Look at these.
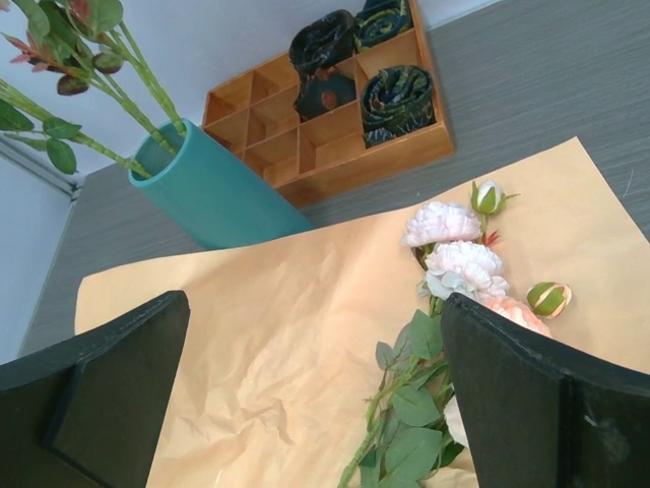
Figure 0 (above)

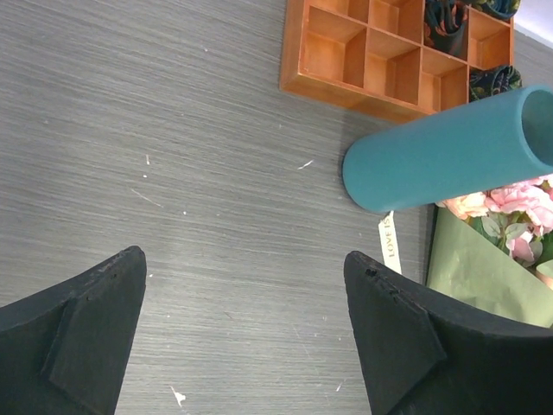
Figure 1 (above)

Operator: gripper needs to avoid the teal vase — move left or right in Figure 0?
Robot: right
